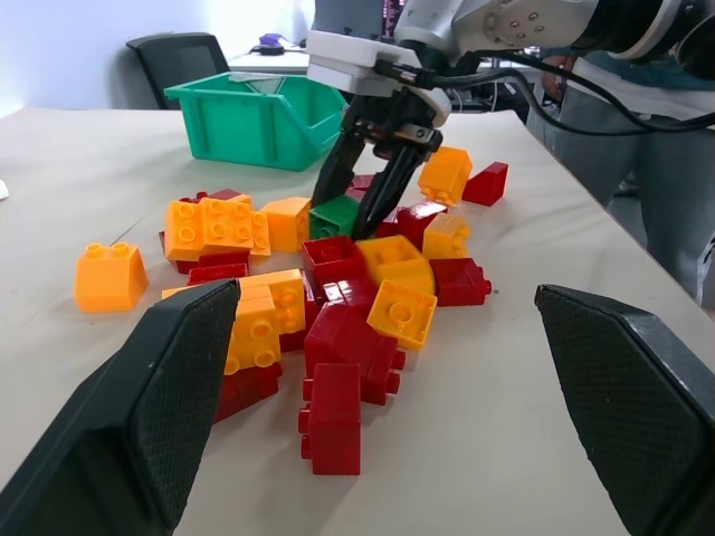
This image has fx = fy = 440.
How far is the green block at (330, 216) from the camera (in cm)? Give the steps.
True span ≈ 3.6 cm
Edge pixels: (310, 219), (356, 214)
Apparent span = √((356 - 310)² + (219 - 214)²) = 46 px
Distance from the camera = focal length · true span / apparent span = 440 · 3.6 / 46 = 34.4 cm
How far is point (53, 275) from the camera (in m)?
0.31
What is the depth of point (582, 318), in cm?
8.4
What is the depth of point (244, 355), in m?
0.22
